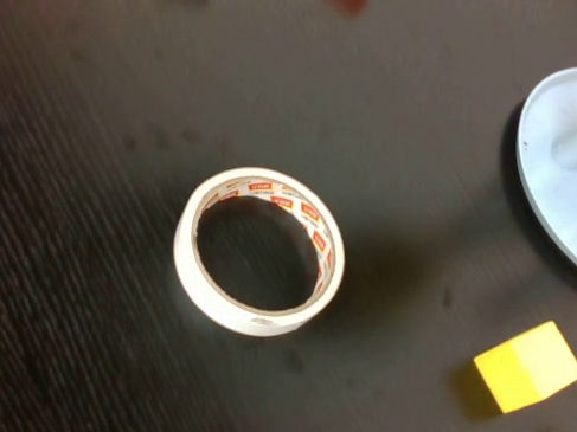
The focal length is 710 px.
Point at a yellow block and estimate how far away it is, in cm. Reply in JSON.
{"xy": [533, 366], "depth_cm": 37.5}
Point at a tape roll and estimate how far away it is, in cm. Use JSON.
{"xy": [270, 186], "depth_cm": 38.4}
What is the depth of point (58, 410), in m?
0.317
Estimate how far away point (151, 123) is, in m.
0.383
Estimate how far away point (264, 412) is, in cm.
35.1
